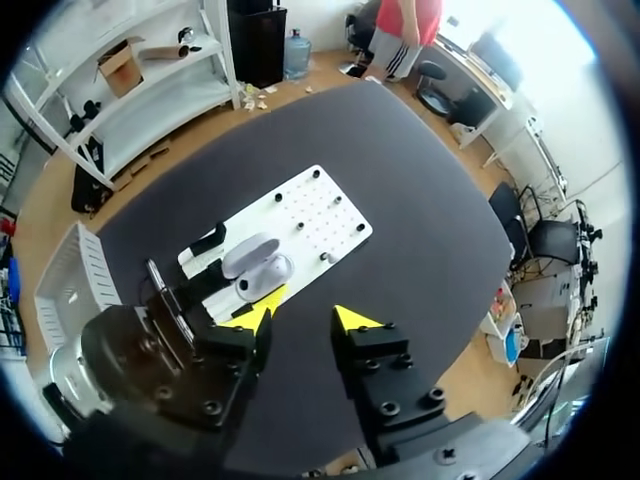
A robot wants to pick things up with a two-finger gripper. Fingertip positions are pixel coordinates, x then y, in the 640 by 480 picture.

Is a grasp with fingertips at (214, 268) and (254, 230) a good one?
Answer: No

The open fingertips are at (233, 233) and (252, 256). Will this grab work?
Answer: No

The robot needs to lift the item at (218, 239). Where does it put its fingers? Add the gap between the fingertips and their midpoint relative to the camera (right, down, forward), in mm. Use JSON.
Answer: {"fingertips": [[205, 232], [219, 253]], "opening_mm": 43, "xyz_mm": [-150, 15, 309]}

